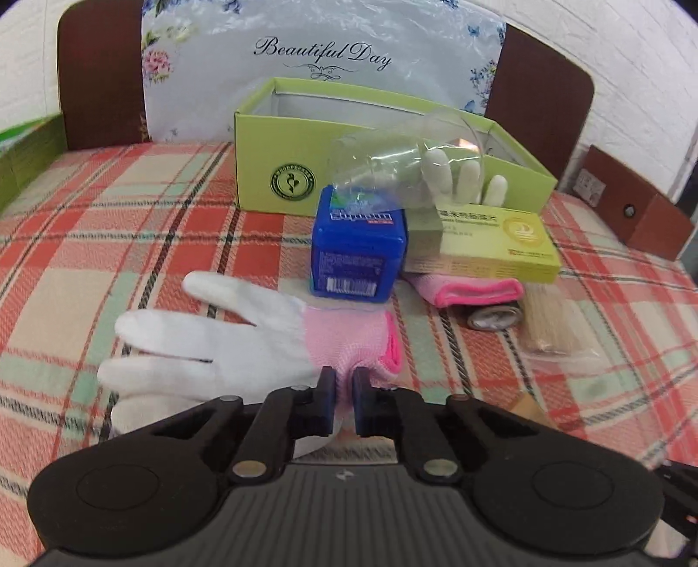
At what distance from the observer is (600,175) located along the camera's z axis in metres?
0.414

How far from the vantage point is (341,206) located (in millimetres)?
186

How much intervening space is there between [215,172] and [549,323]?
0.339 m

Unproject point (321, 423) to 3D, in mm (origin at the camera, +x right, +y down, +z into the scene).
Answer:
(-7, 39, 93)

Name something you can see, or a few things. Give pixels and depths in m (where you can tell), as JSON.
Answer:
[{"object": "open green box", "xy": [306, 175], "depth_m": 0.236}, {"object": "yellow-green carton", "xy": [489, 249], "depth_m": 0.205}, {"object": "blue tub", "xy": [358, 257], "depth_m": 0.183}, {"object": "clear plastic cup", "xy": [402, 157]}]

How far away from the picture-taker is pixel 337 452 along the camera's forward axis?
14.1 cm

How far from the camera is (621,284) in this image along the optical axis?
30.8 centimetres

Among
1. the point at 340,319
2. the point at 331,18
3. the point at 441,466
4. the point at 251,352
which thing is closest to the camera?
the point at 441,466

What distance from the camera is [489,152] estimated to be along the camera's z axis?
1.128ft

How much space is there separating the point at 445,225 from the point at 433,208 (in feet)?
0.087

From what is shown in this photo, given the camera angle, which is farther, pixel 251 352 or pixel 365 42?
pixel 365 42

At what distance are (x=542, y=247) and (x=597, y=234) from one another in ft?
0.980

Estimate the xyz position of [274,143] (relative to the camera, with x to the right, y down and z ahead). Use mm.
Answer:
(-51, -110, 214)

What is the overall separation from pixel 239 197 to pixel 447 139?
17.1 cm

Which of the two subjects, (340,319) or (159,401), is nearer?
(159,401)

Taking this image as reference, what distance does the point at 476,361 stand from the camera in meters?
0.192

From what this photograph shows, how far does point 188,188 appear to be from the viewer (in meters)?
0.276

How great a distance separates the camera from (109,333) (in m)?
0.161
